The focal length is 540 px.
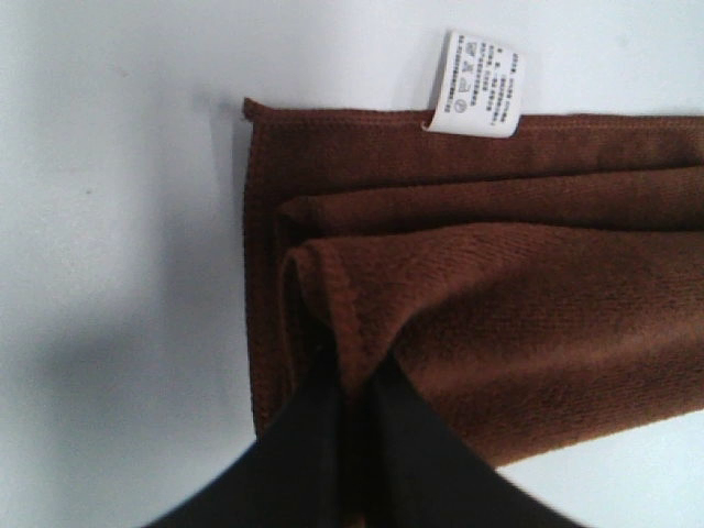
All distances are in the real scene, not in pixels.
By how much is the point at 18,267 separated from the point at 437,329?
105 millimetres

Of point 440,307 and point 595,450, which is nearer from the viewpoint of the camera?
point 440,307

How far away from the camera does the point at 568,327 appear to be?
144mm

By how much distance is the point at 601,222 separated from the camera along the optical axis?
0.187m

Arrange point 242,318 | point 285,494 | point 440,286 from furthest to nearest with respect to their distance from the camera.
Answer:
point 242,318
point 440,286
point 285,494

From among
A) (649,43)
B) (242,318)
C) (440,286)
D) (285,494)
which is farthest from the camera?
(649,43)

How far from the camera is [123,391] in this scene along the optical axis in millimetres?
148

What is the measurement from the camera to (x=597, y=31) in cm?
18.8

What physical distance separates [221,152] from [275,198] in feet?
0.064

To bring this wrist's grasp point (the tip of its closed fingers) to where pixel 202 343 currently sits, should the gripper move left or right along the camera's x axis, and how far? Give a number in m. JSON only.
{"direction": "left", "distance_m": 0.041}

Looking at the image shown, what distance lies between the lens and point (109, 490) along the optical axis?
0.149m

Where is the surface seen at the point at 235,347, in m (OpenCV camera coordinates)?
(-0.033, 0.031, 0.157)

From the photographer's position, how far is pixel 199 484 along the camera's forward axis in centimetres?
15.7

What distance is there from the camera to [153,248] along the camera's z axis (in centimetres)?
14.7

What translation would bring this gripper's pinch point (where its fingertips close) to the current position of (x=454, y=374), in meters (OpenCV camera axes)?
(0.026, 0.001, 0.012)

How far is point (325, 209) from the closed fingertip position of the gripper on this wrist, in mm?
49

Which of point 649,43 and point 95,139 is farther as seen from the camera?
point 649,43

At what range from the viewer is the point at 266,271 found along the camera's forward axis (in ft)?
0.505

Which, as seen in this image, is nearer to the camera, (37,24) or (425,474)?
(425,474)

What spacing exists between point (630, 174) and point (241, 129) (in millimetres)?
136

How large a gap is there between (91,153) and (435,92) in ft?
0.329

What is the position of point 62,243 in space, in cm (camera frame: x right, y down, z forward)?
(-7.3, 0.1, 14.0)

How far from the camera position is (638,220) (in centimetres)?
19.2

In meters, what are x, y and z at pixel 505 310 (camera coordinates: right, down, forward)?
(0.040, 0.018, 0.141)

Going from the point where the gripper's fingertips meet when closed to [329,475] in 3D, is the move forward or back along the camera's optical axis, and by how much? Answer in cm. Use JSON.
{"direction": "back", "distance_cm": 5.0}

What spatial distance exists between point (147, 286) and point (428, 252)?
0.076 m

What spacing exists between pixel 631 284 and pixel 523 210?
0.038m
